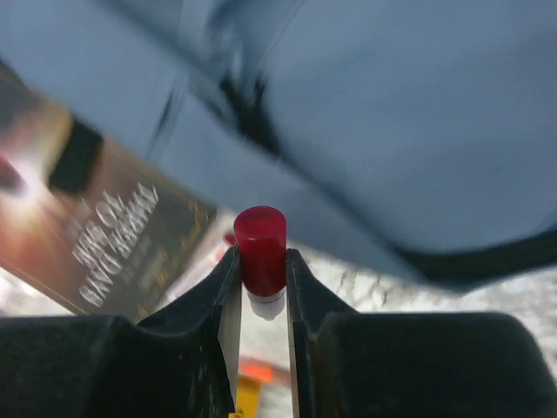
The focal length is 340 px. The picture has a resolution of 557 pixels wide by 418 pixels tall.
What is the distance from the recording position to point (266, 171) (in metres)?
0.171

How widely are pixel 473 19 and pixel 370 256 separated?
0.410 ft

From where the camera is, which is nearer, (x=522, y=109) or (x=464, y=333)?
(x=464, y=333)

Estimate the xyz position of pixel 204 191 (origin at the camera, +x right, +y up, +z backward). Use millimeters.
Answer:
(-43, 12, -194)

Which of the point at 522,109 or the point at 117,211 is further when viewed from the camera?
the point at 117,211

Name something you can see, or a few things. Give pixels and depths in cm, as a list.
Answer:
- red-capped marker (259, 244): 12.4 cm

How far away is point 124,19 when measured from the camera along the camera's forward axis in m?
0.174

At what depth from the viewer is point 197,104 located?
17.8 cm

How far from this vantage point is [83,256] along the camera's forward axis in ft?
0.852

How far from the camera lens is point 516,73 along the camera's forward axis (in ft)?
0.538

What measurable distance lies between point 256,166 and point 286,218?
30 millimetres

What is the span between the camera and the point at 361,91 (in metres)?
0.177

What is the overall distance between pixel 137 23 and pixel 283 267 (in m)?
0.146

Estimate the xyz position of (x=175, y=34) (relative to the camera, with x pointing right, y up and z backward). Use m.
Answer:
(-0.054, 0.091, -0.173)

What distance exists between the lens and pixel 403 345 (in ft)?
0.103

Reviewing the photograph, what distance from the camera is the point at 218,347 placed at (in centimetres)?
8.8

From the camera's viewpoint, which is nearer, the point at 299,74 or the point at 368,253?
the point at 368,253

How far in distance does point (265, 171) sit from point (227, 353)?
3.66 inches
